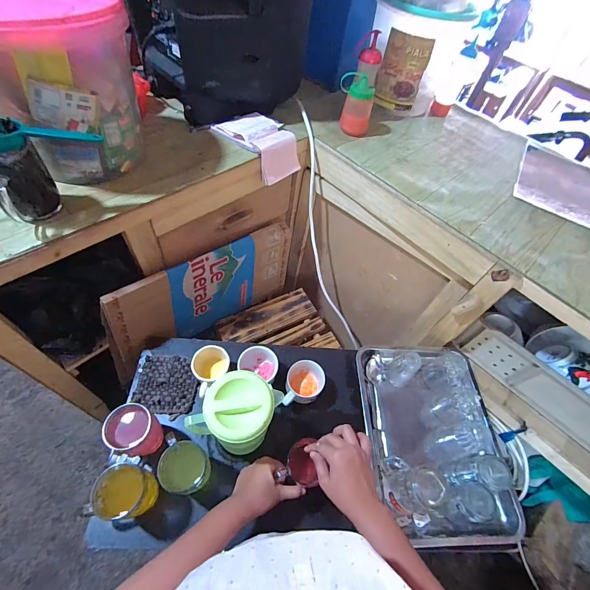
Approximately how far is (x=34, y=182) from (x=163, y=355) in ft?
1.322

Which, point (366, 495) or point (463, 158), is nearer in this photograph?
point (366, 495)

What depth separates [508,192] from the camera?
752 mm

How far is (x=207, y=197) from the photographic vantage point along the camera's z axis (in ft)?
2.266

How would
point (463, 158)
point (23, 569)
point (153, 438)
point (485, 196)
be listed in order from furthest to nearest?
1. point (23, 569)
2. point (463, 158)
3. point (485, 196)
4. point (153, 438)

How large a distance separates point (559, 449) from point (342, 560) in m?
0.784

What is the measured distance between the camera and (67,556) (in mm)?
1087

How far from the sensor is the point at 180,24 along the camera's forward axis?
606 mm

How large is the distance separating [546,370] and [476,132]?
2.256ft

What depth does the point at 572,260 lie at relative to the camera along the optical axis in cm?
63.8

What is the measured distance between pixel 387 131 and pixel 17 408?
173.4 cm

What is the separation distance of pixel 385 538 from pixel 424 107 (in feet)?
3.592

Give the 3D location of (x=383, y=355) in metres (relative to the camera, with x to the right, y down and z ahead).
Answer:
(0.229, 0.158, 0.809)

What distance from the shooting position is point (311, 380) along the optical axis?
28.35 inches

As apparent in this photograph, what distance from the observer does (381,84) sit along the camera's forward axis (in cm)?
86.7

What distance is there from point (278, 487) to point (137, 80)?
911 millimetres

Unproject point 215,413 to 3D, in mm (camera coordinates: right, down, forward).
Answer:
(-123, 184, 484)

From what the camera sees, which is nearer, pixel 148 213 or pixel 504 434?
pixel 148 213

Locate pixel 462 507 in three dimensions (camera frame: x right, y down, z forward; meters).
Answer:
(0.301, 0.382, 0.561)

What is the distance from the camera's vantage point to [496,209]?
0.703 m

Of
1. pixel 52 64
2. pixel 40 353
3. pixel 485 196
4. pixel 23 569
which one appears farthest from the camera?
pixel 23 569

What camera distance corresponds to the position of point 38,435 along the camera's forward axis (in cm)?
124.8

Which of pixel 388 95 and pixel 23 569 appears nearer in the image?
pixel 388 95
